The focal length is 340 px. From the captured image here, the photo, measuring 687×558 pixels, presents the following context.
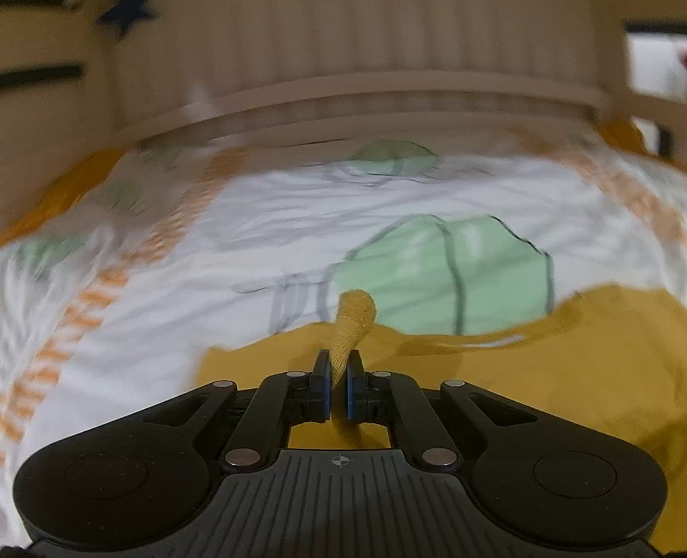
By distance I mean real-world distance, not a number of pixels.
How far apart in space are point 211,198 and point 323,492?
663 mm

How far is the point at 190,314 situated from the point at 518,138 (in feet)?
2.96

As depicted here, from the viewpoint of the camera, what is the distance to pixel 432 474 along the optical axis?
0.180 feet

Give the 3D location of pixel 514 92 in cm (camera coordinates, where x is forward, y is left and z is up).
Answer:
(86.6, -56.1, 61.2)

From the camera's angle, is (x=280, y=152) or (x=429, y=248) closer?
(x=429, y=248)

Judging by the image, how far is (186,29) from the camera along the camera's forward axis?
790mm

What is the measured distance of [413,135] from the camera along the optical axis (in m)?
0.84

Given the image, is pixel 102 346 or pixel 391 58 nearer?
pixel 102 346

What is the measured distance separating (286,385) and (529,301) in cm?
24.3

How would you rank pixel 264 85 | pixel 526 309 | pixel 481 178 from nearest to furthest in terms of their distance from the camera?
1. pixel 526 309
2. pixel 481 178
3. pixel 264 85

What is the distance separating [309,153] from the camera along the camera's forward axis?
816 mm

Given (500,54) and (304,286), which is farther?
(500,54)

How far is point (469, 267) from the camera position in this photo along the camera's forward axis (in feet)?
1.04

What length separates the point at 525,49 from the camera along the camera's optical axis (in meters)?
0.81

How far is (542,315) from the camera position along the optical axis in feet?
0.80

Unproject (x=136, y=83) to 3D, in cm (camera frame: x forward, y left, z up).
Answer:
(86.2, 72.8, 69.8)

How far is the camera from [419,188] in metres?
0.52

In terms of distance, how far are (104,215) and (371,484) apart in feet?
2.27

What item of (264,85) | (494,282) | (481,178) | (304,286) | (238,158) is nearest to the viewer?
(494,282)

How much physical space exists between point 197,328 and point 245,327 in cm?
4.7

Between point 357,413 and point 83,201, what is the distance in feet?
2.67

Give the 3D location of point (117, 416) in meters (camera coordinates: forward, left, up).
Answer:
(0.189, 0.166, -0.100)

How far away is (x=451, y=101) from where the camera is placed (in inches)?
36.68
